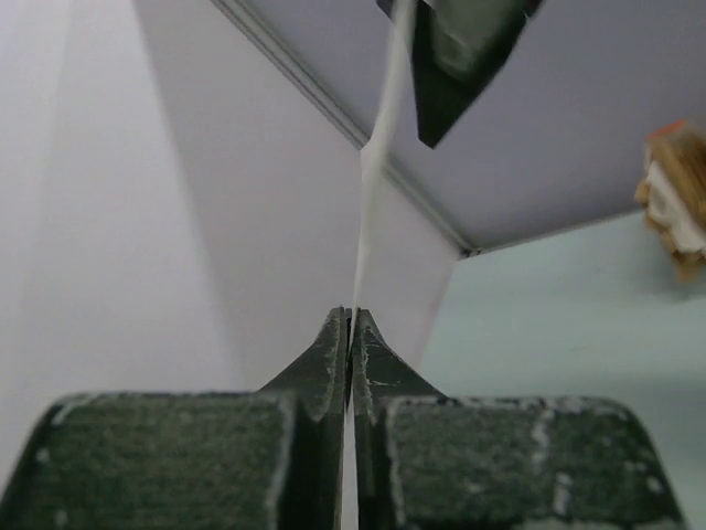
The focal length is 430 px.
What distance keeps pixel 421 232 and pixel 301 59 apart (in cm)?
42.4

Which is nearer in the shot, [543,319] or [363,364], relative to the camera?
[363,364]

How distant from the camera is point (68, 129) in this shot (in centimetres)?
57.2

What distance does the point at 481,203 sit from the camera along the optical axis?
2.928 ft

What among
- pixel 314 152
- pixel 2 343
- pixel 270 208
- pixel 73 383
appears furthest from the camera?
pixel 314 152

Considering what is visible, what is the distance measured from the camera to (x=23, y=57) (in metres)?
0.557

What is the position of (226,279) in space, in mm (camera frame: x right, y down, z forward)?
(-201, 18, 666)

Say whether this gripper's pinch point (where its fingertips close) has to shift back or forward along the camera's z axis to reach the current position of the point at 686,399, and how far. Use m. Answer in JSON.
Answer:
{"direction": "forward", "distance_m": 0.320}

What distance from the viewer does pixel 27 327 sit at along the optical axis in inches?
19.86

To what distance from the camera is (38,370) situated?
1.651ft

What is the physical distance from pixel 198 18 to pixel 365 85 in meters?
0.306

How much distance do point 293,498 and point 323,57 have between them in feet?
2.756

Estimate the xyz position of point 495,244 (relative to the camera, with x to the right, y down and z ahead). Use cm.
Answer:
(31.0, -5.3, 96.0)

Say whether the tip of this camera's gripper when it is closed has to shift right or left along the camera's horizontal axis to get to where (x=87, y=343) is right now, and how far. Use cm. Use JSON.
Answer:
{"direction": "left", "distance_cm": 33.8}

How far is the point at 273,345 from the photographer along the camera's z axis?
688 millimetres

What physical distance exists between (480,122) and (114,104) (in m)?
0.580

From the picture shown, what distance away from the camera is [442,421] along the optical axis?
1.32 inches

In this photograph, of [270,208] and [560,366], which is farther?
[270,208]

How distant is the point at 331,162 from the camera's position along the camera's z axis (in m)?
0.841

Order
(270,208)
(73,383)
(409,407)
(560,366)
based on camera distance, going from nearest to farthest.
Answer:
(409,407)
(73,383)
(560,366)
(270,208)

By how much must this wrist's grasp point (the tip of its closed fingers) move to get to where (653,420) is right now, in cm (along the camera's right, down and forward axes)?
(33.5, 15.3, 33.0)

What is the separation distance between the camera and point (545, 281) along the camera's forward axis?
0.737 m

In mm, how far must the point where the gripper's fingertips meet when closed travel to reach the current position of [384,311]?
692

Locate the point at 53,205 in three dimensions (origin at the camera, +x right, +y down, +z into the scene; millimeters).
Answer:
(-387, -80, 545)

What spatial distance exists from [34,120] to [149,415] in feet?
2.238

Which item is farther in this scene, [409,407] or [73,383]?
[73,383]

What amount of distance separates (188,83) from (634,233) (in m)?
0.744
